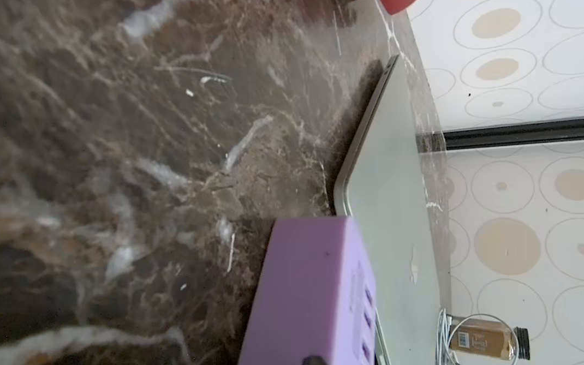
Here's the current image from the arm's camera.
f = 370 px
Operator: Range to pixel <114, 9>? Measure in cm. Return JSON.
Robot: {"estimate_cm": 8.6}
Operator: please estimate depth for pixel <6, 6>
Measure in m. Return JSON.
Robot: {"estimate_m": 0.063}
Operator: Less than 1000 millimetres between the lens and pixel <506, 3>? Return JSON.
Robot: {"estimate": true}
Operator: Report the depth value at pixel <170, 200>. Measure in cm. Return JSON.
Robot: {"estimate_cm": 10.3}
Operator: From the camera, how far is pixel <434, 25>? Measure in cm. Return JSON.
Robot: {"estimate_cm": 58.0}
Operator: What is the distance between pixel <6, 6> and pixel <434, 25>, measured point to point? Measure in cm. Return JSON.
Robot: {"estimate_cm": 60.8}
